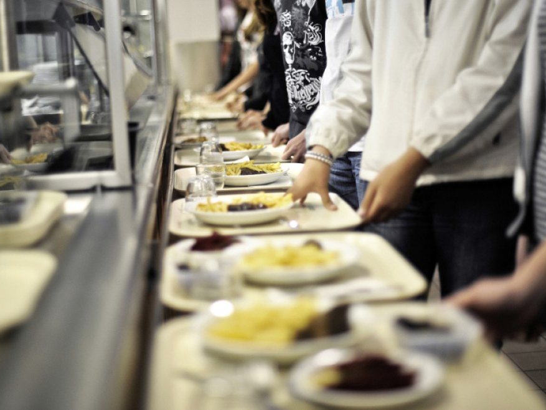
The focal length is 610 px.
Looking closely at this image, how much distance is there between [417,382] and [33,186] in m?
0.96

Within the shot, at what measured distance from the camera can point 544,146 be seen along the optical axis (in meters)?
1.14

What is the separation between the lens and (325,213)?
1.61 meters

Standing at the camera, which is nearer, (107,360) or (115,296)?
(107,360)

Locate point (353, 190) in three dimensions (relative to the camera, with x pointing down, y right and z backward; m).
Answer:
(-0.05, 0.31, -2.39)

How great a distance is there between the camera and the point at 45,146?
1.56 m

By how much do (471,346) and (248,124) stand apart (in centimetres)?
322

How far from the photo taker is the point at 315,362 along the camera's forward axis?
753 millimetres

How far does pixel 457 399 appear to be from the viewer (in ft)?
2.41

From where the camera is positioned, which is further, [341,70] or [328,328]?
[341,70]

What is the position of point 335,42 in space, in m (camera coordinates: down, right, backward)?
(-0.61, 0.23, -2.31)

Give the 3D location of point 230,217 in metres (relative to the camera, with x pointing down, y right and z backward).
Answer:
(0.03, -0.10, -1.45)

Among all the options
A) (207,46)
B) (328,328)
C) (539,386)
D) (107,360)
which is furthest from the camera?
(207,46)

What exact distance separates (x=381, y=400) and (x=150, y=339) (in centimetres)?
45

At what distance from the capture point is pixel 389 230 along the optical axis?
1621mm

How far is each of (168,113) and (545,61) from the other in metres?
2.79

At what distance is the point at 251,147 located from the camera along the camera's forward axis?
9.07 ft

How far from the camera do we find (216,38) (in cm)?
670

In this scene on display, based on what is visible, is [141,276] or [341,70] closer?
[141,276]

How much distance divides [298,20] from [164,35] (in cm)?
273

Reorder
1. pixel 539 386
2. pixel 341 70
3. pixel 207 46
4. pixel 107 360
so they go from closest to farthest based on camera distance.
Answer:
pixel 107 360 → pixel 341 70 → pixel 539 386 → pixel 207 46

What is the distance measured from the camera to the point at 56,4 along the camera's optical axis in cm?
170

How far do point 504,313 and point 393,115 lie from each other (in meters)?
0.74
